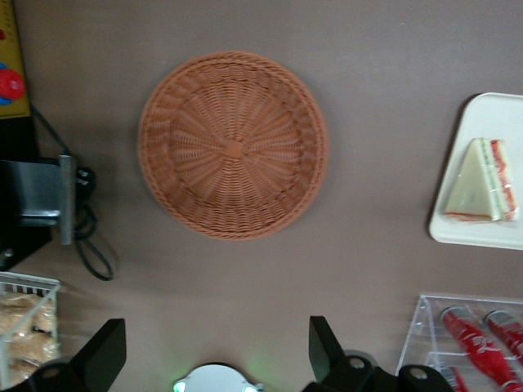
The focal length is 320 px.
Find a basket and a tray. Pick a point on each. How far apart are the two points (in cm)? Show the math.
Basket: at (233, 149), depth ~ 52.7 cm
Tray: at (493, 116), depth ~ 51.7 cm
Difference across the image ~ 43.0 cm
Depth difference = 52.7 - 51.7 = 1.0 cm
Total distance = sqrt(difference across the image**2 + depth difference**2) = sqrt(43.0**2 + 1.0**2) = 43.0 cm
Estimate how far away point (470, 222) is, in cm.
57.9
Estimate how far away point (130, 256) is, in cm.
62.2
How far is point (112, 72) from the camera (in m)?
0.505
